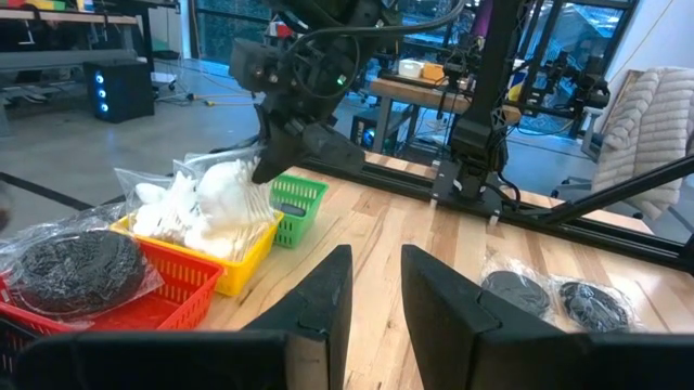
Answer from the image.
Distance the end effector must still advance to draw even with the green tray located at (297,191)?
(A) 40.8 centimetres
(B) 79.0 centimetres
A
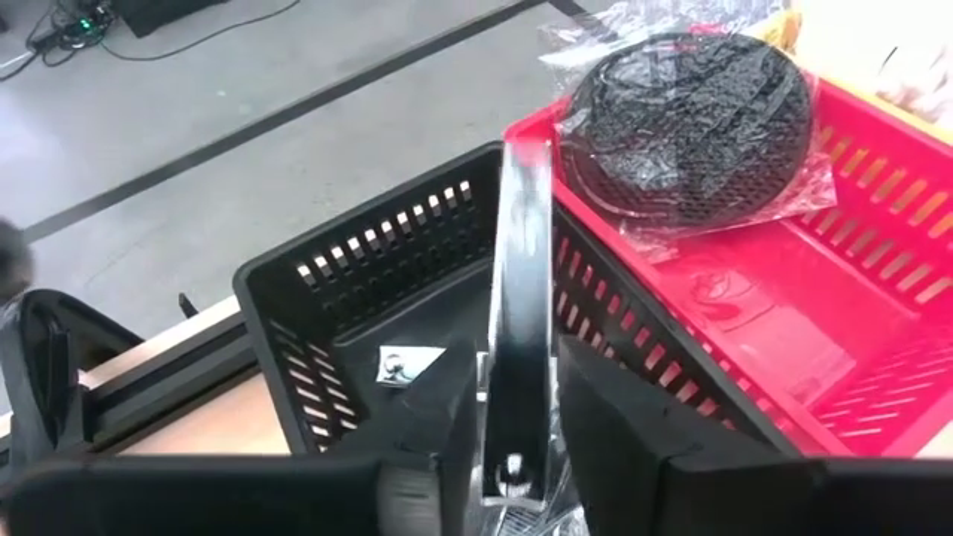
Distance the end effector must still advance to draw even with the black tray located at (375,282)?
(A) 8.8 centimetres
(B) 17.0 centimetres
A
